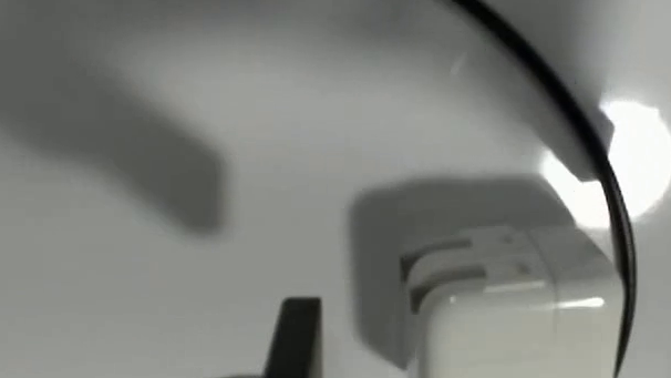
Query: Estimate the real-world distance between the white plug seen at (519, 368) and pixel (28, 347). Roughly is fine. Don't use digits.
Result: One hundred seventeen millimetres.
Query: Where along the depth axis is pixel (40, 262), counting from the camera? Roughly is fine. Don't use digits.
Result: One hundred ninety millimetres.
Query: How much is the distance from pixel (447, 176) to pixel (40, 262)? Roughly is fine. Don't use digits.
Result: Ninety-five millimetres.
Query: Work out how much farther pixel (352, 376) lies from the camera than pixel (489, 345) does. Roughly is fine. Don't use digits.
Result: Thirty-eight millimetres.
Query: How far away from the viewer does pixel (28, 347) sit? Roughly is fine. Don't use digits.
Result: One hundred ninety-nine millimetres.
